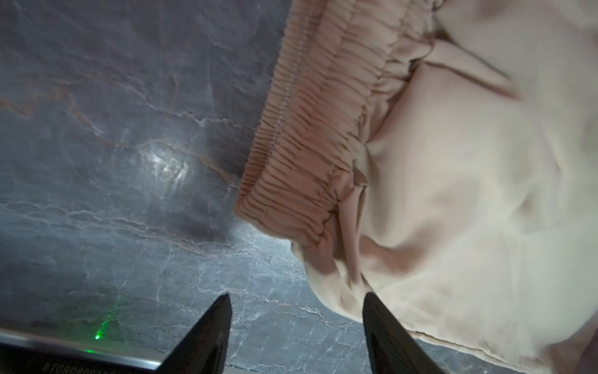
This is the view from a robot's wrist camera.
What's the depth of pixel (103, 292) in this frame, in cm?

11.2

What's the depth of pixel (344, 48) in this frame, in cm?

7.6

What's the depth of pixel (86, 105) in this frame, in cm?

8.3

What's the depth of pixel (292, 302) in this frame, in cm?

14.7

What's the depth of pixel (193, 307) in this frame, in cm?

12.9

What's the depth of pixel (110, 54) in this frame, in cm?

7.9

